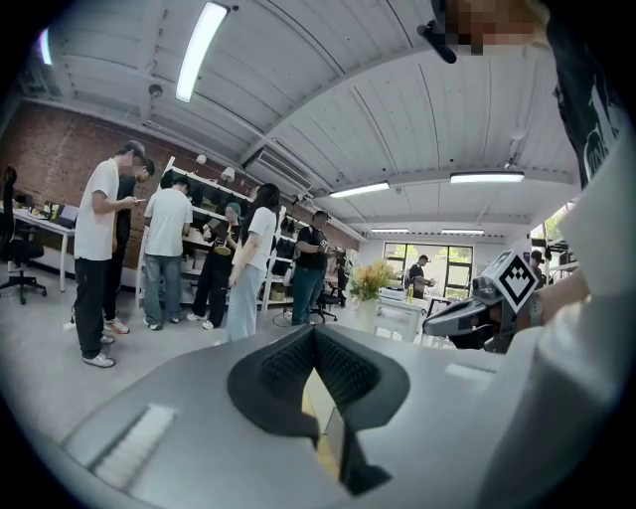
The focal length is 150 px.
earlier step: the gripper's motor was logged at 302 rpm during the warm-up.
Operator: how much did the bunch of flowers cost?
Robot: can't tell from the photo
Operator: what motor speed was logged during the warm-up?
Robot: the motor speed was logged at 302 rpm.
Operator: Is the separation between point <410, 324> and the camera under 260 centimetres?
Robot: Yes.
Operator: How far away does the floor at <263, 323> sit from the point where this was shot? (Unit: centimeters) Leave out the unit.
Robot: 221
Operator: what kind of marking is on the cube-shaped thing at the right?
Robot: a black and white square marker
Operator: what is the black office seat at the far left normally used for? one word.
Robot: sitting
